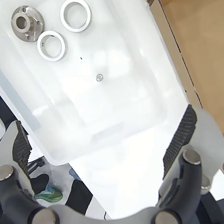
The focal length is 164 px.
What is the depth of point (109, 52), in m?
0.279
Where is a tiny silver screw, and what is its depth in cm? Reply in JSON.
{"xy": [98, 77], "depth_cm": 29.6}
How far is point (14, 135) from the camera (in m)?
0.103
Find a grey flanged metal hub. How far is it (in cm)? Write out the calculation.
Pixel: (36, 23)
Edge pixels: (17, 37), (36, 10)
Apparent span = √((36 − 17)² + (37 − 10)²) = 33 px
True span ≈ 5.6 cm
Depth = focal length × true span ÷ apparent span = 164 × 5.6 ÷ 33 = 27.8 cm
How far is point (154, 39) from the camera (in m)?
0.262
